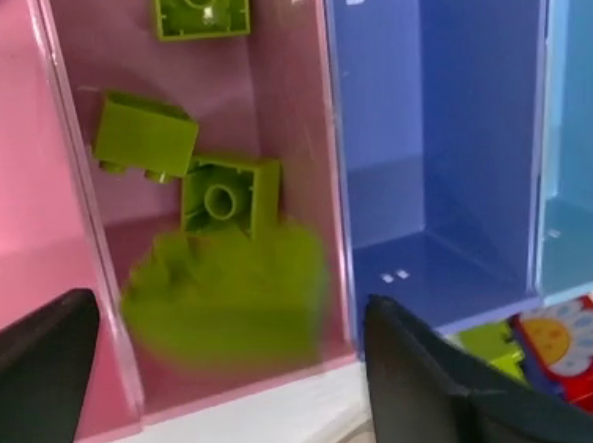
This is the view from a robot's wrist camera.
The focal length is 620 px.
Q1. Consider the blurred lime green lego located at (x=224, y=292). Is the periwinkle container located at (x=436, y=60) to its right or its left in the image?
A1. right

Q2. If the gripper moves 3 in forward, will its fingertips overshoot the periwinkle container located at (x=436, y=60)? (yes/no)
A2. No

Q3. To get to the periwinkle container located at (x=436, y=60), what vertical direction in the photo does the blurred lime green lego located at (x=224, y=292) need to move in?
A3. up

